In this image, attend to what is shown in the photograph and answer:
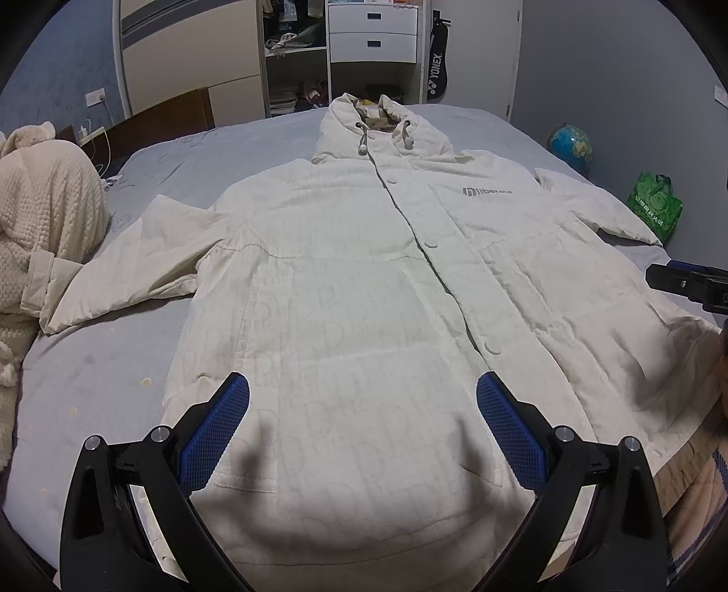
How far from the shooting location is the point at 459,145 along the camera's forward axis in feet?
1.929

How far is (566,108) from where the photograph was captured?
3.833ft

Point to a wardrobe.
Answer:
(319,50)

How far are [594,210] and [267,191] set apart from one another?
52.3 cm

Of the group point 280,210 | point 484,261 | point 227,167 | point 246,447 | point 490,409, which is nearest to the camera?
point 490,409

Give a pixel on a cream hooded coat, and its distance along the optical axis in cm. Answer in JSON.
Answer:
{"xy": [364, 292], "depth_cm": 22.7}

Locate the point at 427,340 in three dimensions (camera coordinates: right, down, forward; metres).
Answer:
(0.044, 0.030, 0.193)

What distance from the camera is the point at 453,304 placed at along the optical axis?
0.222 meters

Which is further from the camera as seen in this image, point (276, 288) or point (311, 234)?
point (311, 234)

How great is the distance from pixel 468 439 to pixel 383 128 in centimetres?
53.2

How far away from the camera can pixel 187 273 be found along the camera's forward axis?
260 mm

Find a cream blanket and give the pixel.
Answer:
[46, 214]

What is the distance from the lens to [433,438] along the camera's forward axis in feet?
0.448

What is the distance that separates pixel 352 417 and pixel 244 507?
0.081m

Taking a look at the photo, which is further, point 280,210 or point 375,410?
point 280,210

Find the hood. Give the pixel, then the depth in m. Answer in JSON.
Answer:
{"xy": [382, 123], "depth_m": 0.504}

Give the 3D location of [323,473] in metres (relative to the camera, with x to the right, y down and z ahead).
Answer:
(-0.021, 0.088, 0.121)

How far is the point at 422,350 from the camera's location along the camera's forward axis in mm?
187

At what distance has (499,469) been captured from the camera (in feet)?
0.391

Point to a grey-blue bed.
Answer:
(109, 346)

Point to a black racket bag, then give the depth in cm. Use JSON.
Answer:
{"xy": [438, 75], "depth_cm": 152.0}

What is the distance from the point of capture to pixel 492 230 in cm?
30.2

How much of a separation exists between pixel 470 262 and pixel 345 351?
0.519ft
